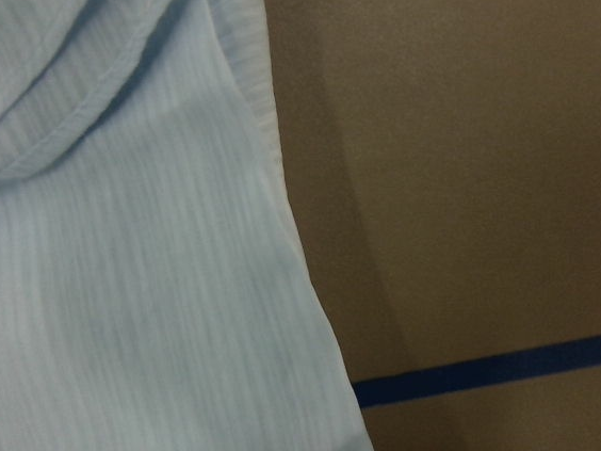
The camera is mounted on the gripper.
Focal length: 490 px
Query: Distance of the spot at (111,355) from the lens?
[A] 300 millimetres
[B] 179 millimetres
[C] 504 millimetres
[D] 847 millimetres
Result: [B] 179 millimetres
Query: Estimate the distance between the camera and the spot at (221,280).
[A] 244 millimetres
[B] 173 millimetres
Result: [B] 173 millimetres
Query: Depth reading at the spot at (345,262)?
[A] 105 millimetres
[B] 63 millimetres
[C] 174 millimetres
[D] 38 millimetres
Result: [C] 174 millimetres
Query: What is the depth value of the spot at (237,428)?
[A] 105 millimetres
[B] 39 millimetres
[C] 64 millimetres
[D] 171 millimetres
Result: [D] 171 millimetres
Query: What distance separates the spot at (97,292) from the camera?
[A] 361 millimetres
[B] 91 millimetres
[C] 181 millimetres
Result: [C] 181 millimetres
